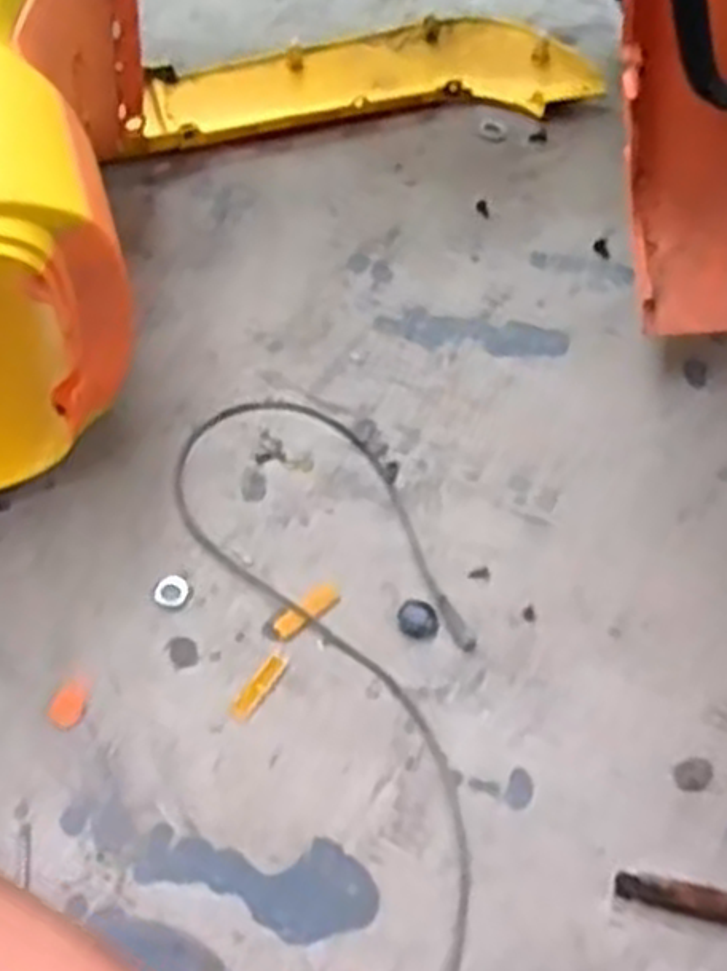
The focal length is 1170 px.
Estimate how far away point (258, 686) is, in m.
0.710
